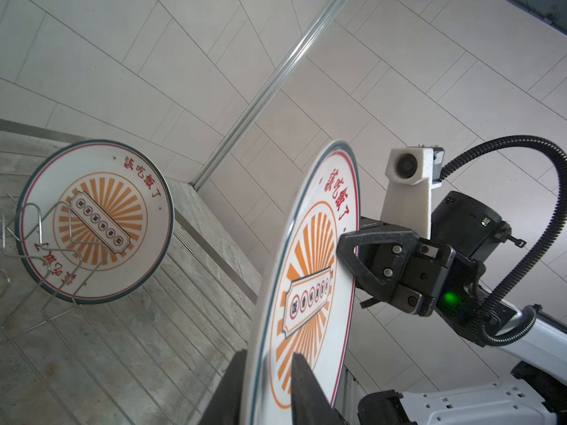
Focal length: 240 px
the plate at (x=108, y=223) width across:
15.9 cm
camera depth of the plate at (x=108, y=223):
28.0 cm
